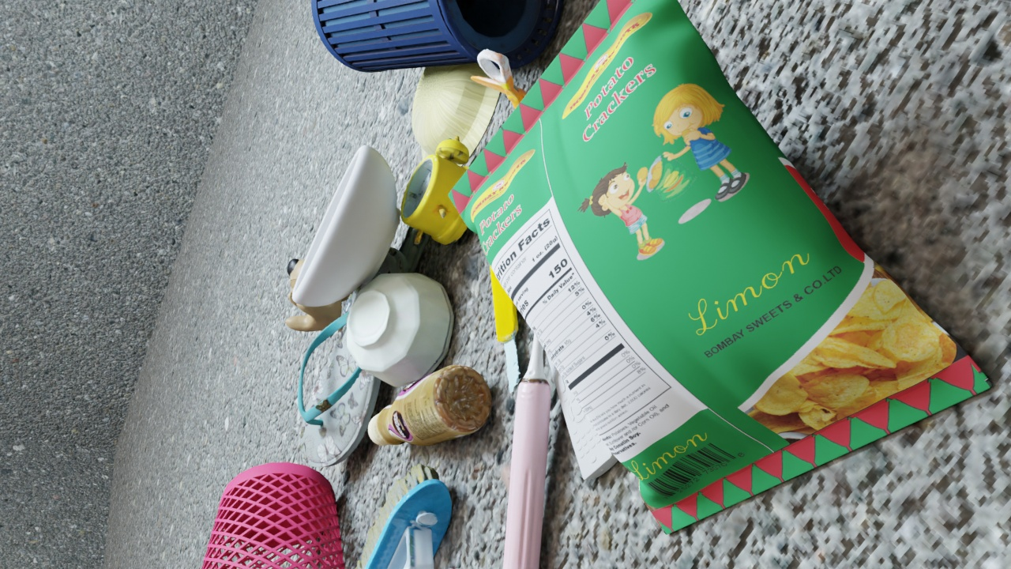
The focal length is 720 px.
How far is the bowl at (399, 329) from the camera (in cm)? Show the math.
Endpoints: (399, 273), (399, 386)
Actual size ≈ 11.2 cm
Size in the image = 386 − 273 = 113 px
Distance from the camera = focal length × actual size / size in the image = 720 × 11.2 / 113 = 71.4 cm
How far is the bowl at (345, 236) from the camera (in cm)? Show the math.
Endpoints: (382, 155), (306, 306)
Actual size ≈ 17.5 cm
Size in the image = √((382 − 306)² + (306 − 155)²) = 169 px
Distance from the camera = focal length × actual size / size in the image = 720 × 17.5 / 169 = 74.6 cm
